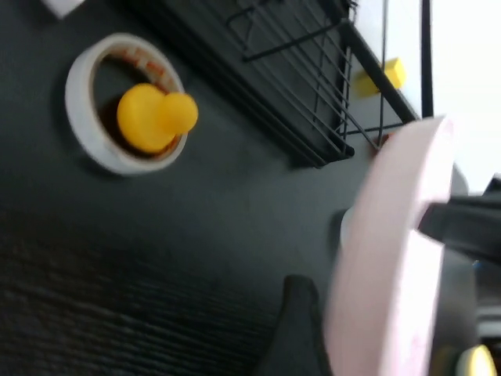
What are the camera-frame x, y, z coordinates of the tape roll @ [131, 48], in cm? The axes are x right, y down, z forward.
(-8.3, -10.4, 34.0)
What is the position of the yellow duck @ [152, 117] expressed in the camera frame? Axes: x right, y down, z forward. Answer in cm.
(-6.7, -5.4, 33.2)
